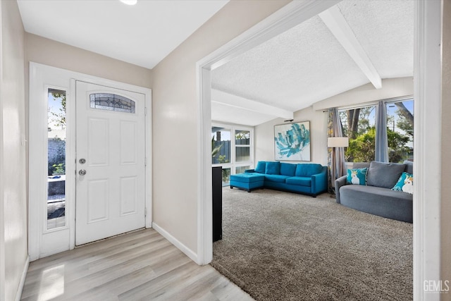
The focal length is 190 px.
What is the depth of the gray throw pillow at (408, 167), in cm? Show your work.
Edge pixels: (408, 160), (408, 173)
Actual size ~ 24.1 cm
Size in pixels = 173 - 160 = 13 px
Depth = focal length * actual size / size in pixels = 190 * 24.1 / 13 = 352.2 cm
